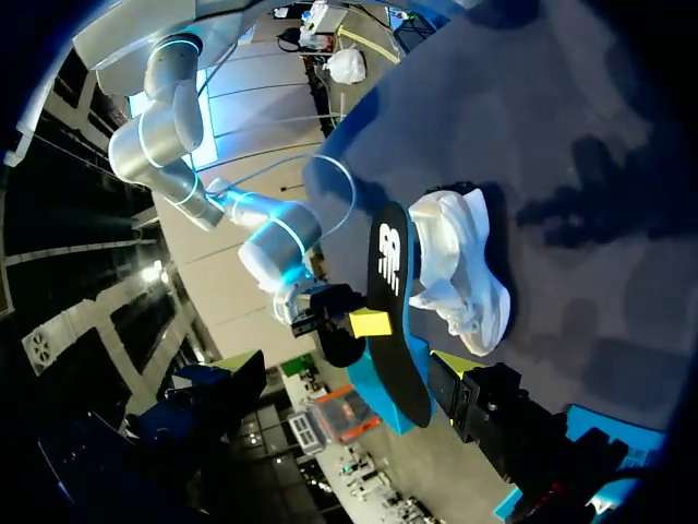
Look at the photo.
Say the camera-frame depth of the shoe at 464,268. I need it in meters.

0.276 m

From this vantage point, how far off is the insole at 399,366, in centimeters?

20.9 cm

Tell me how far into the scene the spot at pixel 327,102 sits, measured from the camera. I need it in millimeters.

1978 mm

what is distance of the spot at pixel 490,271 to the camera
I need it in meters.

0.325 m

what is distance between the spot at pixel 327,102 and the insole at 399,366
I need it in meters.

2.568 m

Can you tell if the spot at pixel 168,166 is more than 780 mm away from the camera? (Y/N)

N

